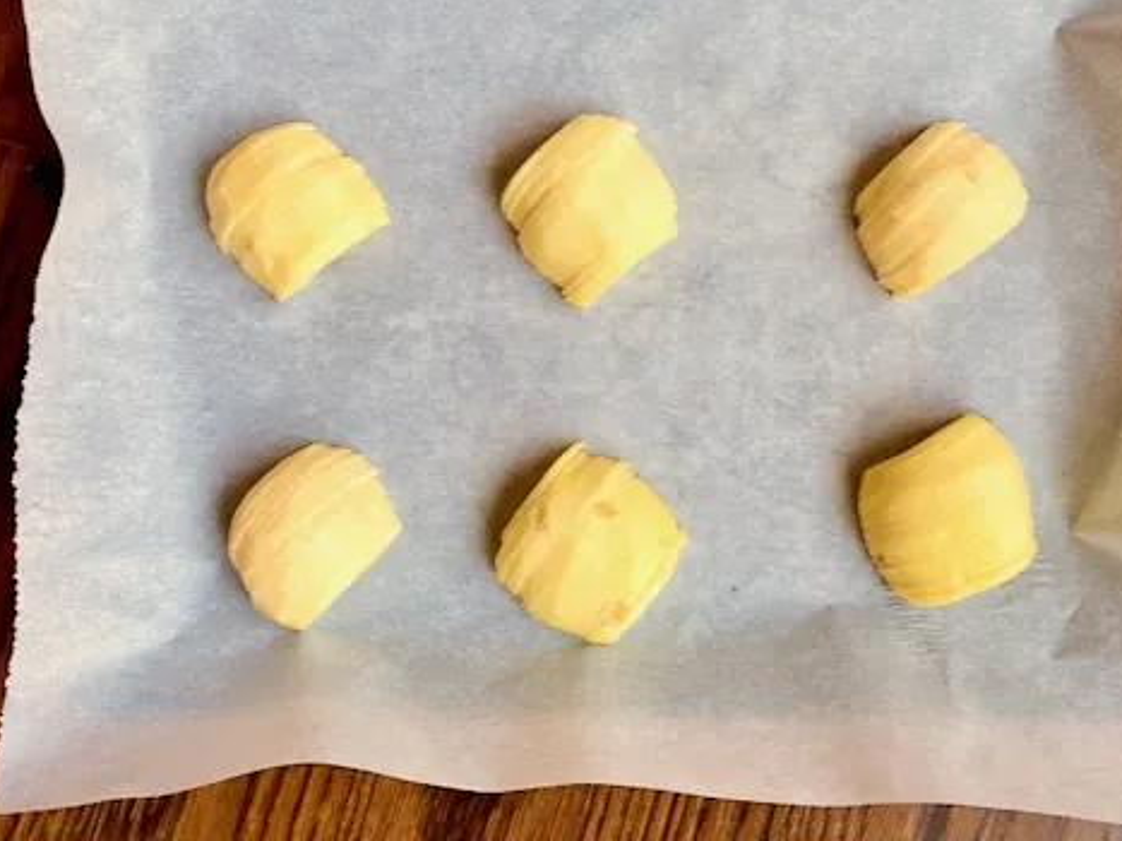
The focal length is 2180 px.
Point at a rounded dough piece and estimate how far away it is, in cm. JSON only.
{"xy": [589, 546], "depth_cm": 68.4}
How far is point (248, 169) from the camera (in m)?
0.692
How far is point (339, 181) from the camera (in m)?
0.697
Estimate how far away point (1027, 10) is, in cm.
69.8
